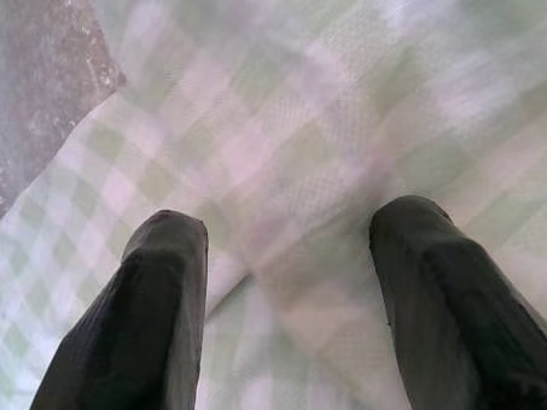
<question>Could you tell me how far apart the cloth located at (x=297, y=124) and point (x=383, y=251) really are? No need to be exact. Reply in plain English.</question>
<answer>My estimate is 1 inch.</answer>
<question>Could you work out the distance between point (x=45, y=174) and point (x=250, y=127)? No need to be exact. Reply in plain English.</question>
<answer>I'd say 4 inches.</answer>
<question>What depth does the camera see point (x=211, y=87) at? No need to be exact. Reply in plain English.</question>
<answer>That's 4 inches.</answer>
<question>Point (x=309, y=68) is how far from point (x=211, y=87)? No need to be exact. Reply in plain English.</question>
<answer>The distance is about 1 inch.</answer>
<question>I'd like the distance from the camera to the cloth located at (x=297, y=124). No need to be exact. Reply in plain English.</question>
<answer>Looks like 4 inches.</answer>
